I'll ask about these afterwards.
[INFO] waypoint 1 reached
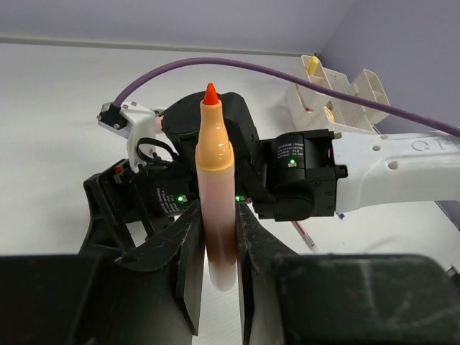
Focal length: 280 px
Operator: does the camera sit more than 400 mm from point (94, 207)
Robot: No.
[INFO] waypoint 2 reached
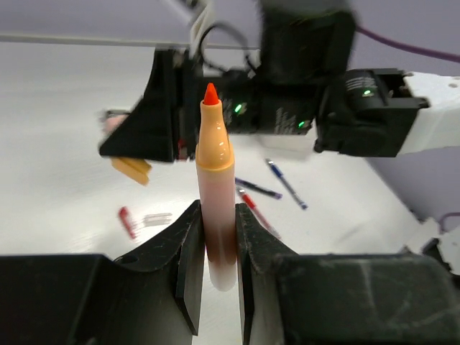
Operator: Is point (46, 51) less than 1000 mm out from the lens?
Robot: Yes.
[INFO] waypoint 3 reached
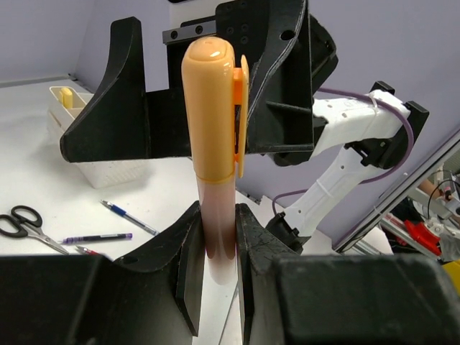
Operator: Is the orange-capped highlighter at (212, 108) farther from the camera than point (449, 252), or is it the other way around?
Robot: Point (449, 252).
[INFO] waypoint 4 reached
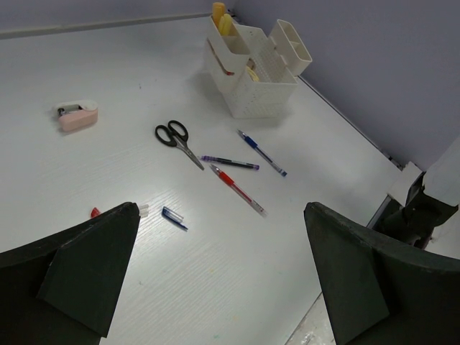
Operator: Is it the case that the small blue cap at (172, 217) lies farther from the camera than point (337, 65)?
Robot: No.
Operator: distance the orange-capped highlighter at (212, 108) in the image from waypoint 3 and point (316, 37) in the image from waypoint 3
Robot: 198 mm.
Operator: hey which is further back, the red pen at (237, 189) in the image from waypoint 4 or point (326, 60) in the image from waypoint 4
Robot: Point (326, 60) in the image from waypoint 4.
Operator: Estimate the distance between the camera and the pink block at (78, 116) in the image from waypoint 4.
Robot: 440 mm.
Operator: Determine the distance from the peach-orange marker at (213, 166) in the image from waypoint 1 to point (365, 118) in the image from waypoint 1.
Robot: 615 mm.
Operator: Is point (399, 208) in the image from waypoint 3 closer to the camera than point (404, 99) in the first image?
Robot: No.
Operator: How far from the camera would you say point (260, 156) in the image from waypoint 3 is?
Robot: 869 mm.
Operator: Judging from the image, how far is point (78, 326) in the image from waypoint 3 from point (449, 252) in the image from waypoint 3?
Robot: 1880 mm.
